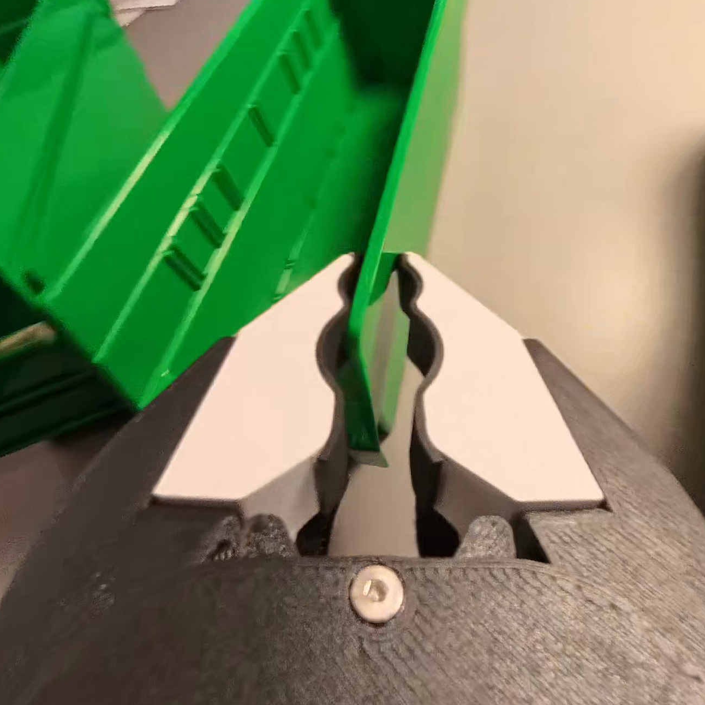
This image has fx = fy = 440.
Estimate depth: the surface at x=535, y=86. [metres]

0.263 metres

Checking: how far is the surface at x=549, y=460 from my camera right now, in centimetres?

7.2 centimetres

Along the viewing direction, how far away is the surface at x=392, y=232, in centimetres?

13.1 centimetres

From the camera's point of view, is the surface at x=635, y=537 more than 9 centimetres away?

no

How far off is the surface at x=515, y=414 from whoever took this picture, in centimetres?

7.9 centimetres

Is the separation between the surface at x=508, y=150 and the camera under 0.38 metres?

yes

